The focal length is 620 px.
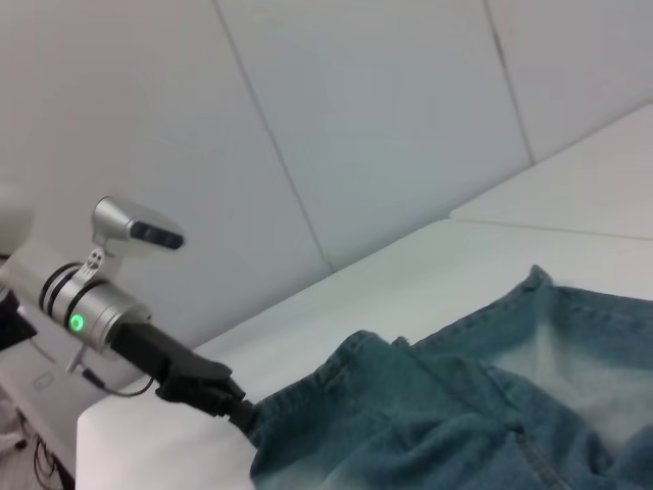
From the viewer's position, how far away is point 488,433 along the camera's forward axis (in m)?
0.410

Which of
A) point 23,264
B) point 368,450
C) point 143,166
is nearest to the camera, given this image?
point 368,450

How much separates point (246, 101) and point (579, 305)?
518mm

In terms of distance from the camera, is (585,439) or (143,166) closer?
(585,439)

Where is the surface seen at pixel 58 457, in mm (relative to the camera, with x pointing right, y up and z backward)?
(-777, -598, -1766)

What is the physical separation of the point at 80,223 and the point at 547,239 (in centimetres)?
58.5

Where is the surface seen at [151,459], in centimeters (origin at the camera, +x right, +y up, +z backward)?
(-18.0, -21.2, -61.8)

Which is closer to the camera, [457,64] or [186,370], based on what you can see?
[186,370]

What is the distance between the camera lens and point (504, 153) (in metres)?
1.017

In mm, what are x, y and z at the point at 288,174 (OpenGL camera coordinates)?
(-65, 105, -895)

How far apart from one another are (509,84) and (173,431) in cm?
71.3

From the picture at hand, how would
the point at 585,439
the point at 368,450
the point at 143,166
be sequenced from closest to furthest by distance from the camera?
the point at 585,439 < the point at 368,450 < the point at 143,166

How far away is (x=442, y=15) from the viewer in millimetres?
915

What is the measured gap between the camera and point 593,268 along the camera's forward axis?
1.992 ft

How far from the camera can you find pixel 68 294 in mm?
559

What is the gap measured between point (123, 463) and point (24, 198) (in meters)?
0.356

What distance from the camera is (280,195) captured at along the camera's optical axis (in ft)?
2.948

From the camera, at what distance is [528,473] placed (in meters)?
0.367

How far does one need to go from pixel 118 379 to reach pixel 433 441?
0.569 meters

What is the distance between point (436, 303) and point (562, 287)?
147 millimetres

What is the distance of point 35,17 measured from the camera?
2.425ft

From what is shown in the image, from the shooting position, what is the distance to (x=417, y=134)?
952 mm
